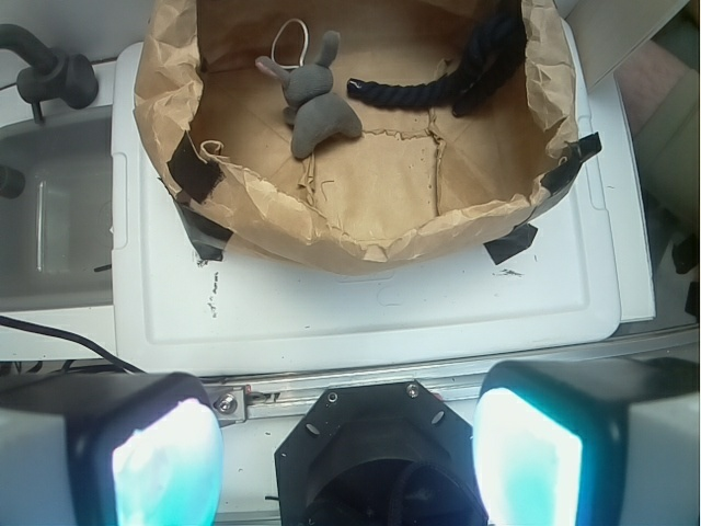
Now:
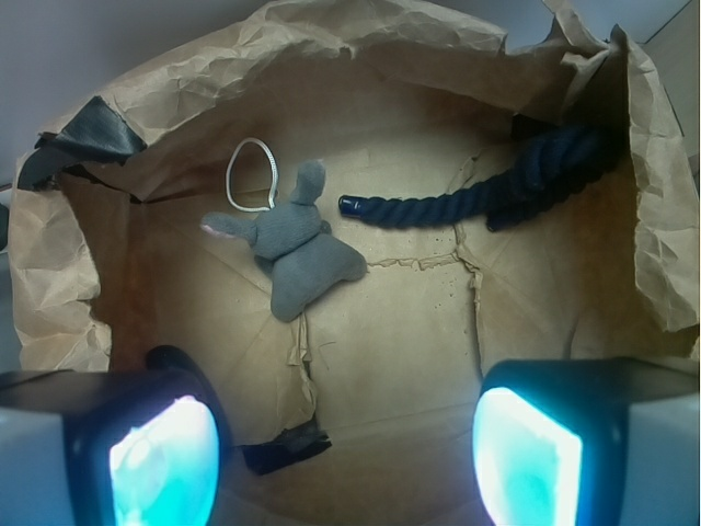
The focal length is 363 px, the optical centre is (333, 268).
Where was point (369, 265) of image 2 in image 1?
[364, 132]
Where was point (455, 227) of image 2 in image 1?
[429, 112]
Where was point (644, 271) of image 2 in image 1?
[532, 93]
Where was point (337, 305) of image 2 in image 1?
[338, 156]
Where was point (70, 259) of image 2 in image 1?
[186, 42]
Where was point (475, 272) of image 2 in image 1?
[440, 141]
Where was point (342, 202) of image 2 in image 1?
[349, 82]
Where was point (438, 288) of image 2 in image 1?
[413, 153]
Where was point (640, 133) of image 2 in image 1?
[527, 5]
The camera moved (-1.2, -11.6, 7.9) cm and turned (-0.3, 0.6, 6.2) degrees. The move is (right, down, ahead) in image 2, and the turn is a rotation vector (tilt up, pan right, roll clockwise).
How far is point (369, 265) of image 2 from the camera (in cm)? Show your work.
Same point in image 1: (364, 132)
Lens distortion: small
With the camera's turn undone = (364, 132) rotated by (0.3, -0.6, -6.2) degrees = (345, 128)
Disparity in y = 128 − 265 = -137 px
Pixels from centre = 128 − 268 = -140 px
Depth = (focal length × move down − pixels from centre × move ahead) / disparity = (363 × (-11.6) − (-140) × 7.9) / (-137) = (-4210.8 − (-1106)) / (-137) = -3104.8 / (-137) = 22.7 cm
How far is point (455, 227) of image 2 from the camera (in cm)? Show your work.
Same point in image 1: (429, 112)
Lens distortion: small
With the camera's turn undone = (429, 112) rotated by (0.3, -0.6, -6.2) degrees = (408, 101)
Disparity in y = 101 − 227 = -126 px
Pixels from centre = 101 − 268 = -167 px
Depth = (focal length × move down − pixels from centre × move ahead) / disparity = (363 × (-11.6) − (-167) × 7.9) / (-126) = (-4210.8 − (-1319.3)) / (-126) = -2891.5 / (-126) = 22.9 cm
